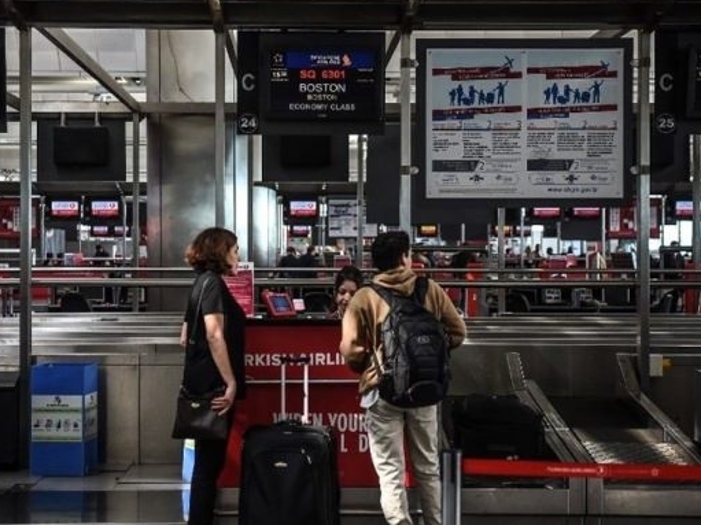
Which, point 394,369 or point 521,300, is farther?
point 521,300

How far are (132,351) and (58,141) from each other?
16.4 feet

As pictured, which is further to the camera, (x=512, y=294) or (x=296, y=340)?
(x=512, y=294)

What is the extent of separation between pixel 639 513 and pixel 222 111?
375 cm

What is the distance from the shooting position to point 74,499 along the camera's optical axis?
6.17 meters

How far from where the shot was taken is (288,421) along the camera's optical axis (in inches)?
211

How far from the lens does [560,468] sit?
12.3 ft

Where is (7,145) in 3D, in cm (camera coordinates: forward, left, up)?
(2790, 942, 321)

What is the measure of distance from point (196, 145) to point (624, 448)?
22.8 ft

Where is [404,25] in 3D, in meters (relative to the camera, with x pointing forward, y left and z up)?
(7.02, -0.36, 1.62)

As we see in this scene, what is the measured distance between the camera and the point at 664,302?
14.7 meters

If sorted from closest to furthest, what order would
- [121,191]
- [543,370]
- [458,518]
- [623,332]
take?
[458,518] < [543,370] < [623,332] < [121,191]

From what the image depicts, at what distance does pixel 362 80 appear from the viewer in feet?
23.5

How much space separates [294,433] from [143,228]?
22.9m

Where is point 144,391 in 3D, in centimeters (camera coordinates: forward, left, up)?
(733, 148, -93)

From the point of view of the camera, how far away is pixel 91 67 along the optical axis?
8381 millimetres

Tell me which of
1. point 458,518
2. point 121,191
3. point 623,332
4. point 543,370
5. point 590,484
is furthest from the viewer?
point 121,191

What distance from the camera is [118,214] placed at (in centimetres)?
2708

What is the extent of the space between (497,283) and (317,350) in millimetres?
2139

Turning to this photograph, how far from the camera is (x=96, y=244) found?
29.1 meters

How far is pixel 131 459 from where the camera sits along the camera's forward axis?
7.37 metres

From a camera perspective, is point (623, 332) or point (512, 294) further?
point (512, 294)

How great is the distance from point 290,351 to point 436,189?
1.77m
